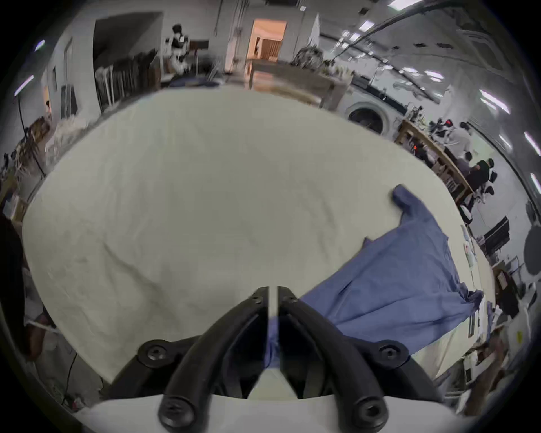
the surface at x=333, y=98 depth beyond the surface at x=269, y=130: 0.732m
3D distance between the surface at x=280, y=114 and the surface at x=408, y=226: 0.542m
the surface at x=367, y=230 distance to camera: 0.275m
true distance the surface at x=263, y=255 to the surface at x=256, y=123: 0.382m
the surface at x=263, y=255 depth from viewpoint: 0.206m
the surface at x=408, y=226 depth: 0.307m
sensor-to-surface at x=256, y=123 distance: 0.413m
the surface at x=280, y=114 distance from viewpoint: 0.505m
